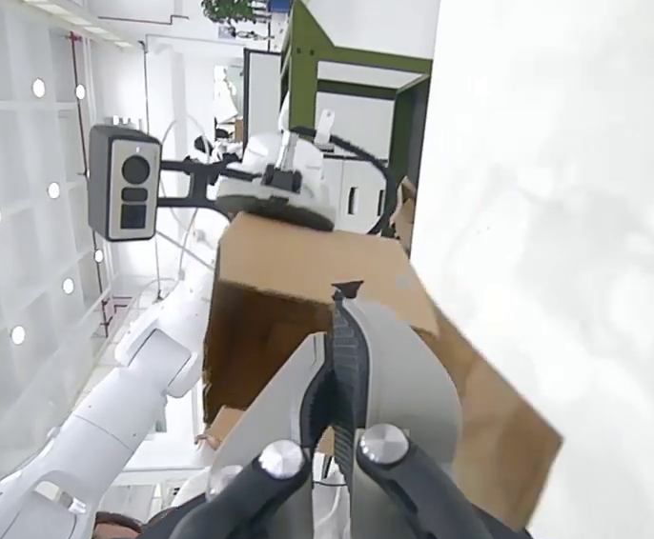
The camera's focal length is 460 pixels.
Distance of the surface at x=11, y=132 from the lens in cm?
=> 507.0cm
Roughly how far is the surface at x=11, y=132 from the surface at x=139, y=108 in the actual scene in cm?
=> 153.2cm
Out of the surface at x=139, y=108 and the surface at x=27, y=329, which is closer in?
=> the surface at x=27, y=329
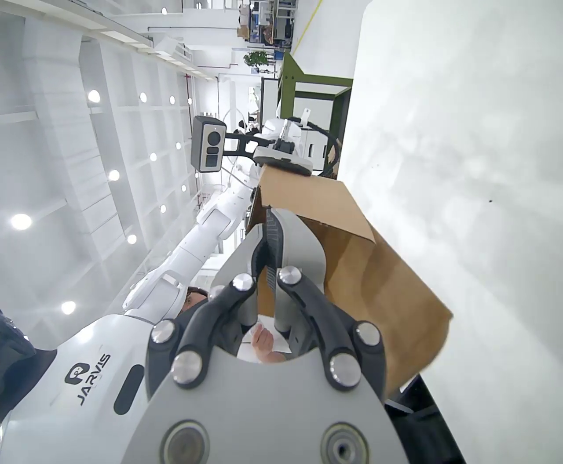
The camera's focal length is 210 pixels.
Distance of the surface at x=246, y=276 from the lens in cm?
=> 8.4cm
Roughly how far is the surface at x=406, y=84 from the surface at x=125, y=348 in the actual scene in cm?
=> 63.9cm
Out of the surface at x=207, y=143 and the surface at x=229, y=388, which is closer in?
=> the surface at x=229, y=388
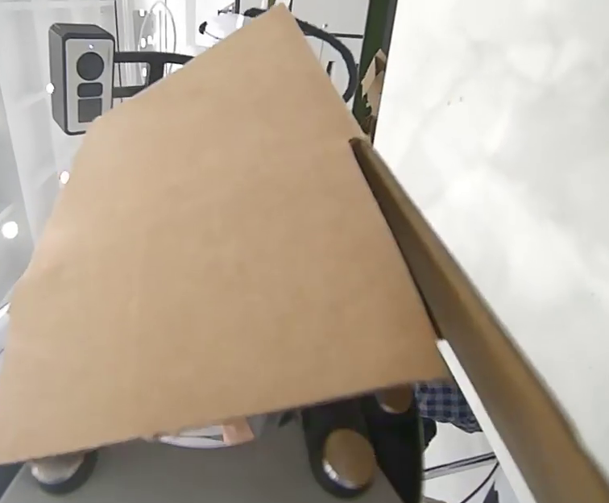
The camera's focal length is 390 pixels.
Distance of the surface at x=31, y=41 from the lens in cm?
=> 380.0cm
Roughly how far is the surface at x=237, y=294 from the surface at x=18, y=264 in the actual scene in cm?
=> 561.9cm
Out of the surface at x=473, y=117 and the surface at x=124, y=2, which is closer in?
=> the surface at x=473, y=117
